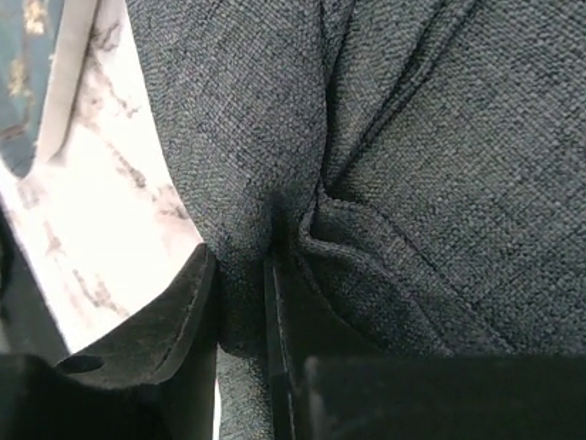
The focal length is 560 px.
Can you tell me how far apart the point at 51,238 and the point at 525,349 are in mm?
272

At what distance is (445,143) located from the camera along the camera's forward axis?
0.107 metres

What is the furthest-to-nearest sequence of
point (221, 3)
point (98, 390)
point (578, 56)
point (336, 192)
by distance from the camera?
point (336, 192) > point (221, 3) > point (578, 56) > point (98, 390)

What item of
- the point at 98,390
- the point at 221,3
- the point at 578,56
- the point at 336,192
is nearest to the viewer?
the point at 98,390

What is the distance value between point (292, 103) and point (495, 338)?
0.060 meters

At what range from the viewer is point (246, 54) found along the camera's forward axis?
110 millimetres

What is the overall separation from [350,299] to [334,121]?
0.040 m

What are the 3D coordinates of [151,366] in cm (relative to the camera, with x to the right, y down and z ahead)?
(-1.8, 1.9, 7.2)

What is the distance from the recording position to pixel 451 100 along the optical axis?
0.104 meters

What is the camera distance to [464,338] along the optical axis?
0.114m

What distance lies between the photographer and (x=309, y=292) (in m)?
0.108

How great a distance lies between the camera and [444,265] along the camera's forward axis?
0.115 meters

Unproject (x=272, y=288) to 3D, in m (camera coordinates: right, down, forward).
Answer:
(-0.004, 0.013, 0.112)

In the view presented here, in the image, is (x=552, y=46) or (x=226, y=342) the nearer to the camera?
(x=552, y=46)

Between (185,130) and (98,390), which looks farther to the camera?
(185,130)

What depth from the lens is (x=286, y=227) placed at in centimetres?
12.9

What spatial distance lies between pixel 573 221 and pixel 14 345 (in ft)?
1.480

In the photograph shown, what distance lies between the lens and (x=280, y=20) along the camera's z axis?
0.348 feet

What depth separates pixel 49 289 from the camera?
1.104 feet

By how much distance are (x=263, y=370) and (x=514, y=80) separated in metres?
0.088

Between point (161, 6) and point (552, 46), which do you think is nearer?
point (552, 46)

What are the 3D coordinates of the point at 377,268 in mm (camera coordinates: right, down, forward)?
(18, 10, 121)

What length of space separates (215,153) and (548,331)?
0.240 feet
